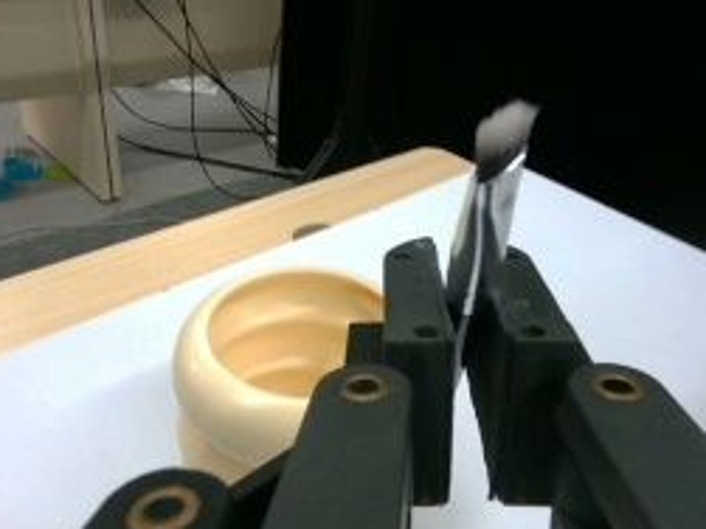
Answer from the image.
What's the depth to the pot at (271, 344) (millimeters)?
Around 287 millimeters.
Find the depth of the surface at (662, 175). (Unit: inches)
Around 39.2 inches.
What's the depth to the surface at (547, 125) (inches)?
Around 44.7 inches.
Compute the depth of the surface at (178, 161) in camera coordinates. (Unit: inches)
Around 76.6 inches.
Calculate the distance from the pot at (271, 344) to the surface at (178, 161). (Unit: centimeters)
Around 176.9 centimeters.
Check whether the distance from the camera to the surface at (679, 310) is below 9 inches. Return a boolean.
False
